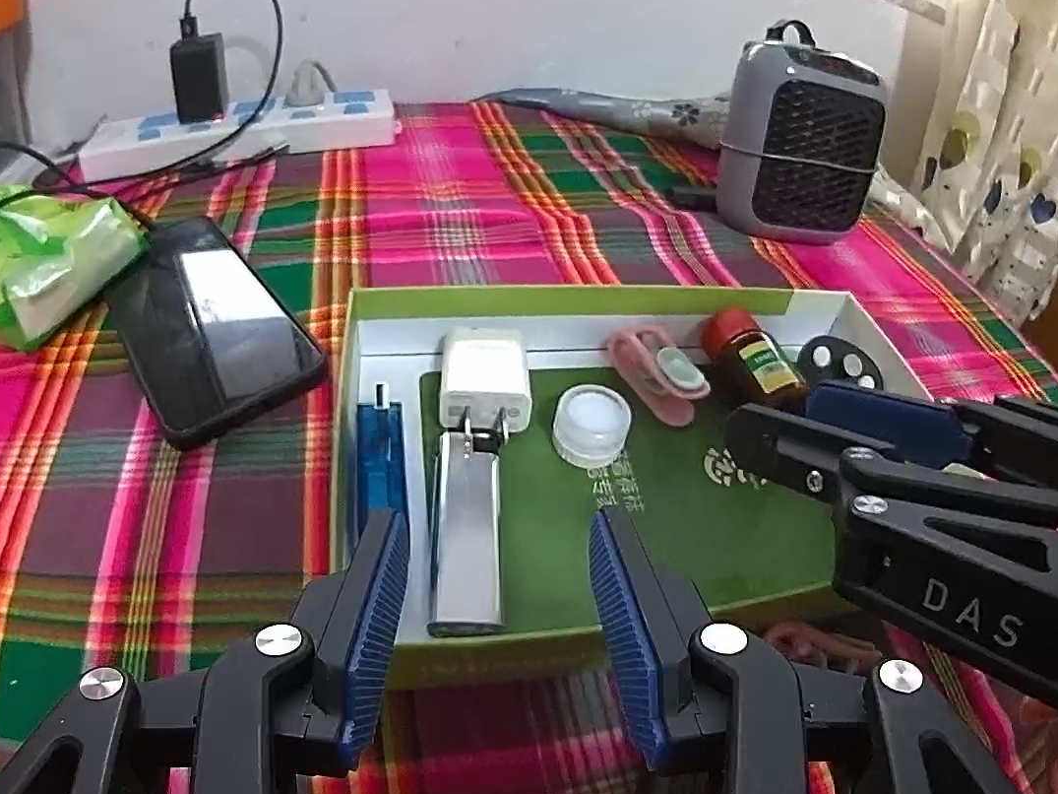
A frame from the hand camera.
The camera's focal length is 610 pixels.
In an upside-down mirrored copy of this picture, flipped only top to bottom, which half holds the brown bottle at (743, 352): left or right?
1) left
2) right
2

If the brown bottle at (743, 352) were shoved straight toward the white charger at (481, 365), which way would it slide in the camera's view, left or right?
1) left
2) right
1

